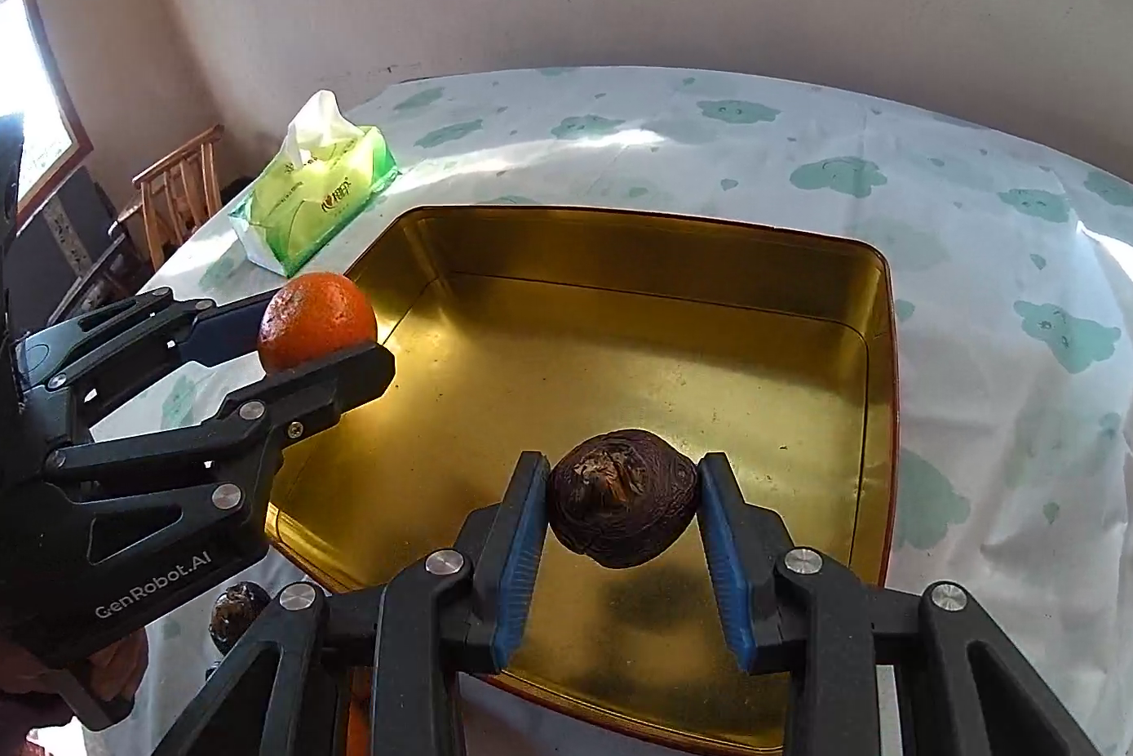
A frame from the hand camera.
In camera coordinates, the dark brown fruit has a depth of 4.1in.
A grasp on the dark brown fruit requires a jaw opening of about 1.3in.
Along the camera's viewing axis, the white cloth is 9.1in out.
